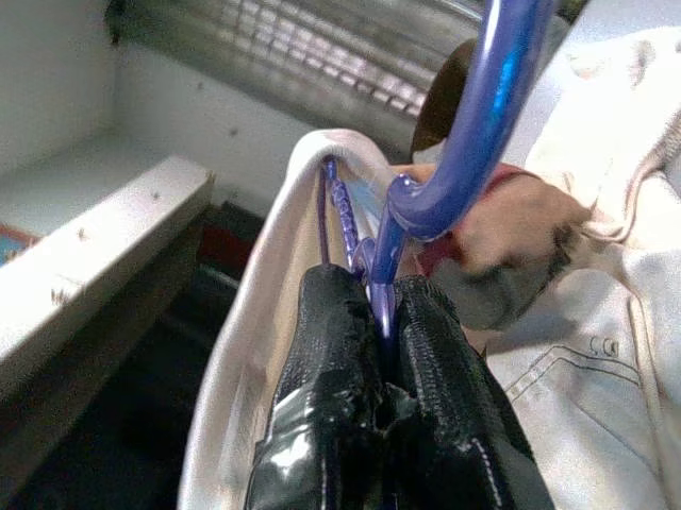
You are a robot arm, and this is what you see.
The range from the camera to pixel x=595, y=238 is 9.4 inches.
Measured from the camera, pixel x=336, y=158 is 6.1 inches away.
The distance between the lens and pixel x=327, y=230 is 6.2 inches.
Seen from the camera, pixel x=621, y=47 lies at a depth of 12.3 inches.
